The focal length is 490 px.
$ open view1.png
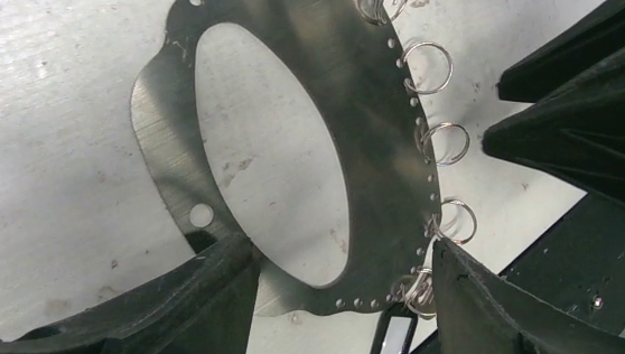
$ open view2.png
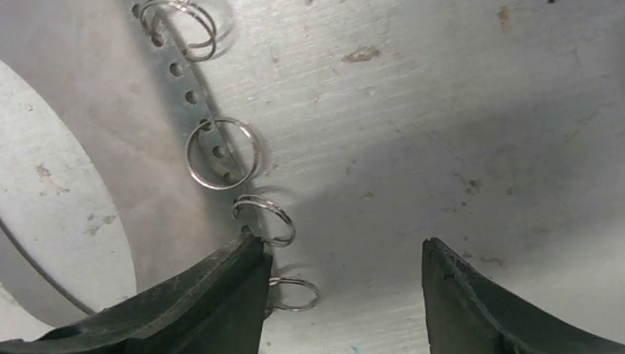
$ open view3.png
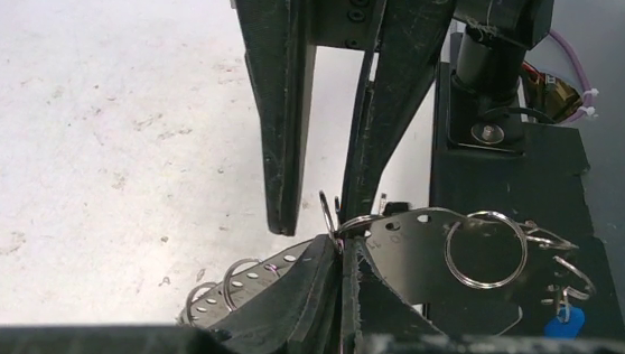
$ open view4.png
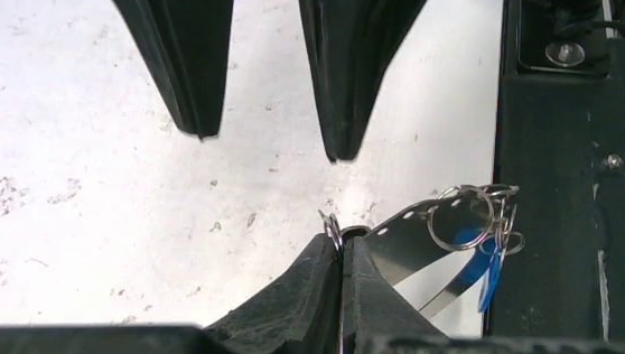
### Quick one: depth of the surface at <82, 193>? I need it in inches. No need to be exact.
15 inches.

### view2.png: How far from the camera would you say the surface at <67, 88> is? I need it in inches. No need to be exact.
7 inches.

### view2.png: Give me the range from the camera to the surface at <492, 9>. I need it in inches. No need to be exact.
5 inches.

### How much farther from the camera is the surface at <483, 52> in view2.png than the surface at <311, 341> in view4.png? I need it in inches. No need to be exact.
2 inches.

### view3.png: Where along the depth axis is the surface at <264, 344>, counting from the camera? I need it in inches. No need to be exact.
3 inches.

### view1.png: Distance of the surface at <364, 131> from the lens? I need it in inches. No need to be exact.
8 inches.

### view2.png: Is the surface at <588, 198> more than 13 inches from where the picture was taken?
No.

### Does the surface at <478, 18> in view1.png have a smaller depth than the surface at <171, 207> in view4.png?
Yes.

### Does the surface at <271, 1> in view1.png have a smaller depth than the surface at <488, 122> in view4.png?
Yes.

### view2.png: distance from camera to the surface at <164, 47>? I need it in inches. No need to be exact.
6 inches.

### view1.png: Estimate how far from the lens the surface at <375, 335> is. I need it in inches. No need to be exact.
9 inches.

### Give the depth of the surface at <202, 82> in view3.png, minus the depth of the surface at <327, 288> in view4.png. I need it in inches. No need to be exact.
16 inches.

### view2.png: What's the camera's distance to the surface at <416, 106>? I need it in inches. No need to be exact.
6 inches.

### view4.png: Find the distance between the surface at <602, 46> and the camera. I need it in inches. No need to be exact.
15 inches.

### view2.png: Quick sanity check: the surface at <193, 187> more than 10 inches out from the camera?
No.

